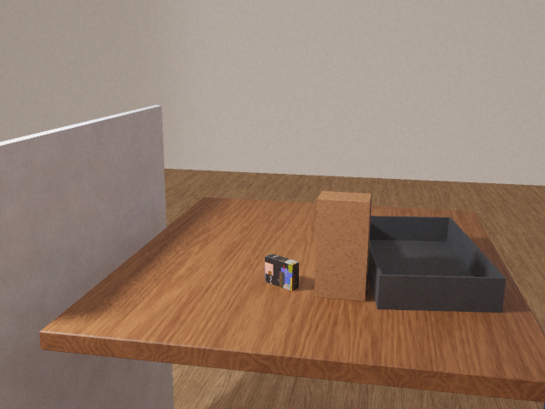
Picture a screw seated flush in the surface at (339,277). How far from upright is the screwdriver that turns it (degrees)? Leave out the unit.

90

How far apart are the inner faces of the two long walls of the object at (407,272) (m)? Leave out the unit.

0.176

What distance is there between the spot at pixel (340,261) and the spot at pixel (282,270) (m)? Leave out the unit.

0.104

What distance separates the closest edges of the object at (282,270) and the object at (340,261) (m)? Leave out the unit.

0.030

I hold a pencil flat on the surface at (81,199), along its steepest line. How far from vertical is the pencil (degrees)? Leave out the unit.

0

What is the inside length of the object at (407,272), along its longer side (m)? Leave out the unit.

0.316

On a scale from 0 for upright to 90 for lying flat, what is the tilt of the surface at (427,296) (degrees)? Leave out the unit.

0

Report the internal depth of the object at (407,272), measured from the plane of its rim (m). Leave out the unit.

0.050

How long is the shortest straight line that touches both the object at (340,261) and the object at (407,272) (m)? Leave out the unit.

0.007

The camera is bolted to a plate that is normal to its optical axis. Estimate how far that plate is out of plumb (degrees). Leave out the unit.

15

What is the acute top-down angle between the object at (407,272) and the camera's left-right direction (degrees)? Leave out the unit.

87

